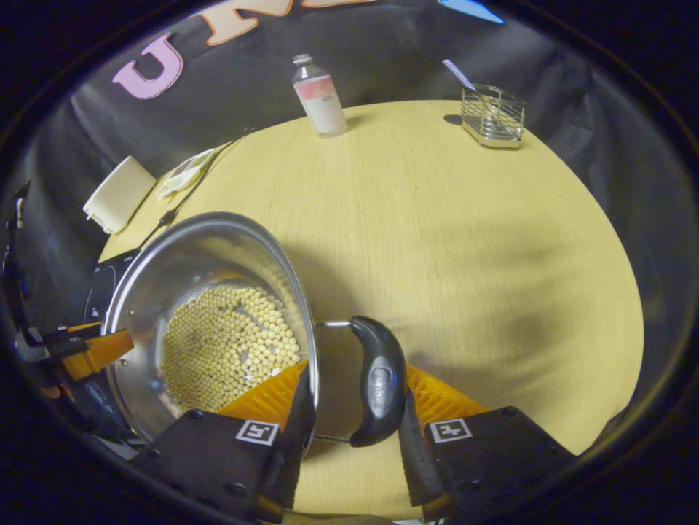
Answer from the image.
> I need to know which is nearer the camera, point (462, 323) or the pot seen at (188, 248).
point (462, 323)
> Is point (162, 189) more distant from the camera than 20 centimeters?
yes
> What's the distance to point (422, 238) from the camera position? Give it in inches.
8.3 inches
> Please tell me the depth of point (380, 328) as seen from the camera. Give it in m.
0.109 meters
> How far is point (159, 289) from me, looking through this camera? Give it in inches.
8.1 inches
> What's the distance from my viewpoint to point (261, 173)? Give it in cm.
34.5 centimeters
